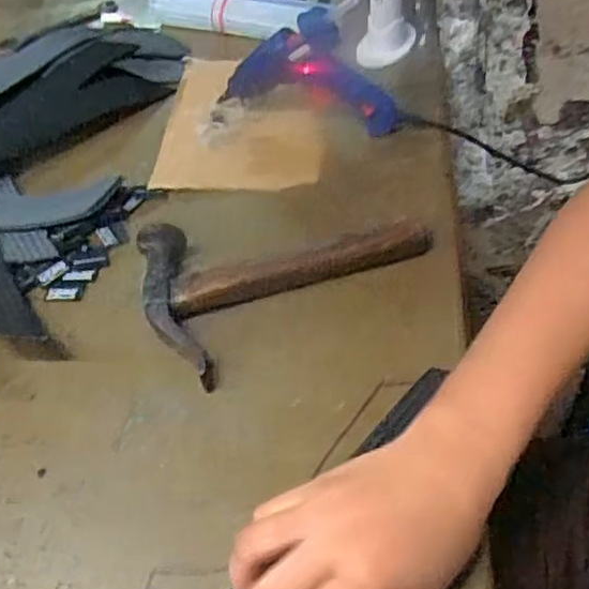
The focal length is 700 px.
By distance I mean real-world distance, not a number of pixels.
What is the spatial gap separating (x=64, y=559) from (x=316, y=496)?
14.1cm

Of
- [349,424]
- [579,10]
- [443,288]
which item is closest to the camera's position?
[349,424]

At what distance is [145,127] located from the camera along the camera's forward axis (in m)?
0.60

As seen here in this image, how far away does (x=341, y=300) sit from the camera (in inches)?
18.11

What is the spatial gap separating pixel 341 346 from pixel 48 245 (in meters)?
0.22

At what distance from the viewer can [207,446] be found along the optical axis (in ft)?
1.28

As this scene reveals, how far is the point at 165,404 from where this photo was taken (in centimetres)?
41.5

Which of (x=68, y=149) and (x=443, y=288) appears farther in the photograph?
(x=68, y=149)

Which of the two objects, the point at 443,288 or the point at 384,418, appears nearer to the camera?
the point at 384,418

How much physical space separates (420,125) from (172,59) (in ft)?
0.81

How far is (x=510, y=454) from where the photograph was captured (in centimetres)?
32.7

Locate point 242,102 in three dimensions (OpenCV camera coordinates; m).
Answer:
(-0.042, -0.156, 0.574)

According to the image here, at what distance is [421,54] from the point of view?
632 millimetres

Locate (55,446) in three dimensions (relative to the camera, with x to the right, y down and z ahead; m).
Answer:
(-0.137, 0.087, 0.404)

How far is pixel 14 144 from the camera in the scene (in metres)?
0.56

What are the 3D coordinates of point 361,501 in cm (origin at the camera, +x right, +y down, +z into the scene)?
(3.0, 9.2, 30.7)

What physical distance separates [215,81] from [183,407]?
32.1 cm

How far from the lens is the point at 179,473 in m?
0.38

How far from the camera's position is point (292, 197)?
1.682ft

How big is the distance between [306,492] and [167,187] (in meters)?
0.29

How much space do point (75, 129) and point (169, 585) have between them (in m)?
0.39

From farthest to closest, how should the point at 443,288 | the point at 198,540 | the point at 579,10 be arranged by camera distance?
the point at 579,10
the point at 443,288
the point at 198,540
